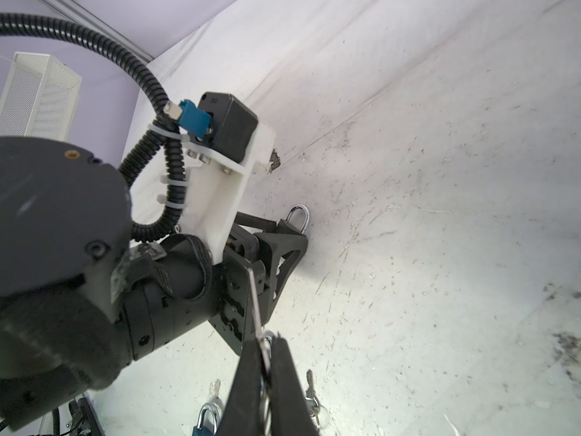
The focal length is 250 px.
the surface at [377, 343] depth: 19.6 cm
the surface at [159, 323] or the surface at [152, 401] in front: the surface at [159, 323]
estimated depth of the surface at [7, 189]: 6.4 cm
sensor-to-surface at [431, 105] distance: 20.5 cm
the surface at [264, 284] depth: 17.7 cm
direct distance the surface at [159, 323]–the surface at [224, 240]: 5.6 cm
